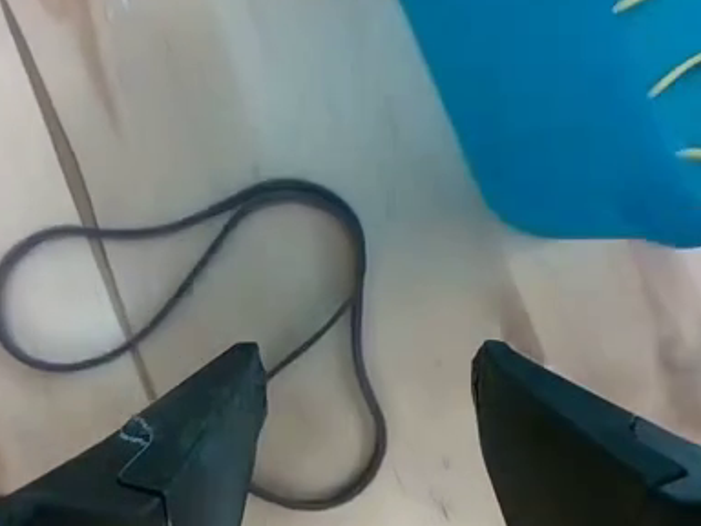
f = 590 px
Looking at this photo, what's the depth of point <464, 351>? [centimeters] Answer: 13.8cm.
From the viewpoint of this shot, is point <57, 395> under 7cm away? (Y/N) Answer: N.
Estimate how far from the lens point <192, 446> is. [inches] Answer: 2.6in.
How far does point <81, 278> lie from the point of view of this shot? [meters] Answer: 0.124m.
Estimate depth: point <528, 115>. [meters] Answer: 0.108m.
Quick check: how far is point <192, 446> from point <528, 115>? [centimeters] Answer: 8.0cm.
